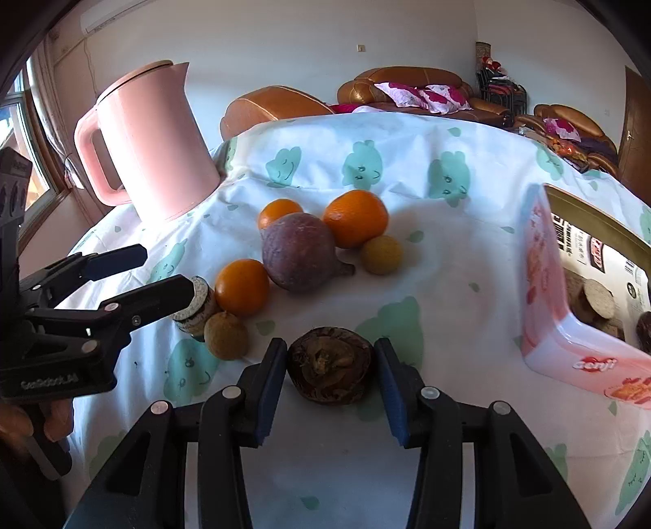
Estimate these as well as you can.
Relative to the large purple round fruit @ <299, 252>, does the pink kettle belong to the foreground or the background of the shot?
a) the foreground b) the background
Answer: b
To swap the places of the large purple round fruit @ <299, 252> and the pink kettle, which way in the image must the pink kettle move, right or left?
a) right b) left
Answer: a
Would the pink kettle lead if the pink kettle and the dark brown wrinkled fruit @ <330, 364> got reeled in toward the camera together?
a) yes b) no
Answer: b
Would someone who claims the pink kettle lies left of the image centre be mistaken?
a) yes b) no
Answer: b
